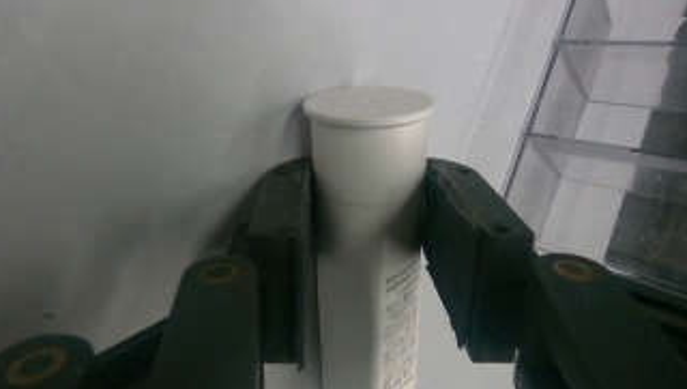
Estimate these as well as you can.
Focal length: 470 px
- Distance of the white tube at (370,237) from the lens? Report lengths in cm. Just the number.
= 8.6
- Distance of the point at (41,125) from the lens? Report lengths in cm. Just the number.
= 6.7
- Distance of the point at (325,280) from the lens? Report lengths in cm. Just the number.
= 9.4
- Distance of the point at (142,102) from the lens? Report lengths in cm. Just the number.
= 7.7
- Distance of the point at (179,52) from the lens? Report lengths in cm. Just the number.
= 7.9
- Distance of the point at (638,63) from the lens? Report lengths in cm. Just the number.
= 17.5
- For this image, determine the depth of the point at (76,362). Report lengths in cm. Just the number.
= 5.2
- how far away is the point at (673,95) from the camera in this shot
Report lengths in cm. Just the number.
= 16.5
